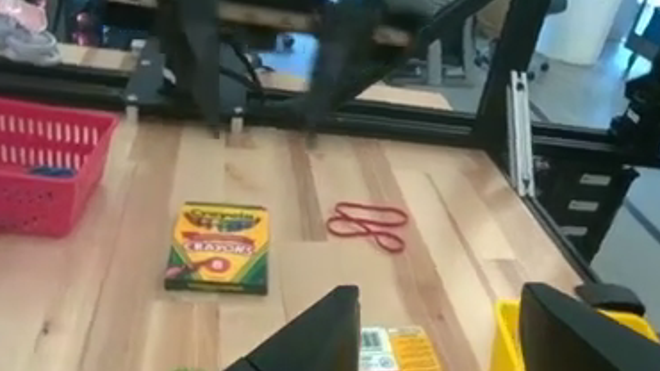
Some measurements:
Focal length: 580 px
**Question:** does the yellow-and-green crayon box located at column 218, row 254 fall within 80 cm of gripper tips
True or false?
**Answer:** True

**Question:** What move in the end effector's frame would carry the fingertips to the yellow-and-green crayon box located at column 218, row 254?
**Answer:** Left 14.3 cm, down 12.4 cm, forward 29.9 cm

